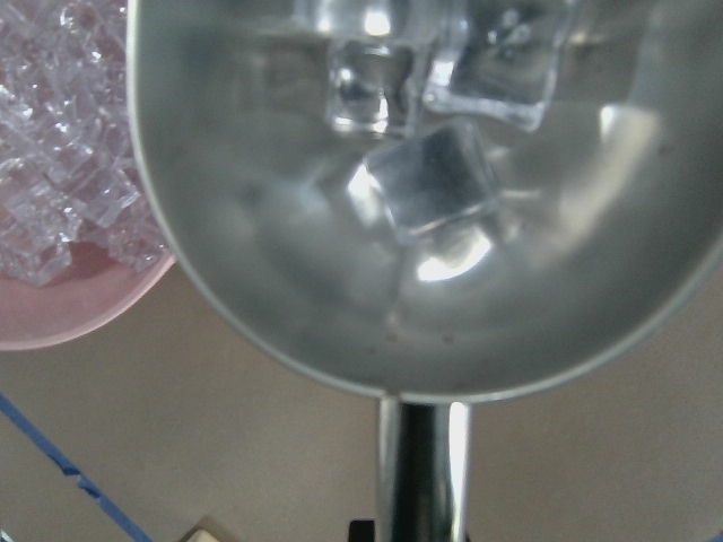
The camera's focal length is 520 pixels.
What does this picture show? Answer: It shows a close view of a metal scoop holding clear, ice-like cubes, beside a pink bowl filled with more clear pieces.
Are the camera and pixel column 379, row 453 separated by more than 18 centimeters? (Y/N) Answer: N
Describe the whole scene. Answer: A shiny metal scoop with a few clear cubes in it fills much of the view, with its handle pointing toward the bottom. To the left is a pink bowl full of clear, ice-like pieces. Both are over a plain brownish-grey surface with a strip of blue tape at the lower left.
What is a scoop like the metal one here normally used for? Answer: Scooping up and moving loose items
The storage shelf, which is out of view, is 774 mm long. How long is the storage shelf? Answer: 774 mm
How far does pixel column 686, row 180 lie from the point of view of this shot (cm)? Answer: 9.1 centimeters
What's the distance from my viewpoint to pixel column 651, row 139 (cm)? Answer: 9.7 centimeters
If you stretched a string from pixel column 421, row 311 straight to the scoop near column 372, row 225, how long would it be (cm)? Answer: 2.1 centimeters
